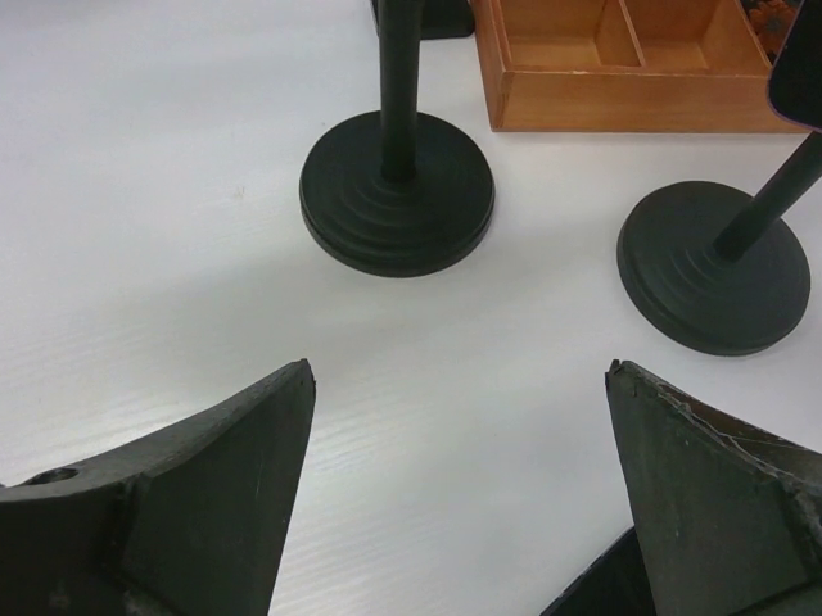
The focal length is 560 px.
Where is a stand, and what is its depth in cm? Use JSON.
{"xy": [712, 262], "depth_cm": 30.9}
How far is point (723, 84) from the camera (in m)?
0.342
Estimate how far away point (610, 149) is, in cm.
36.4
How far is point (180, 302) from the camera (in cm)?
28.5
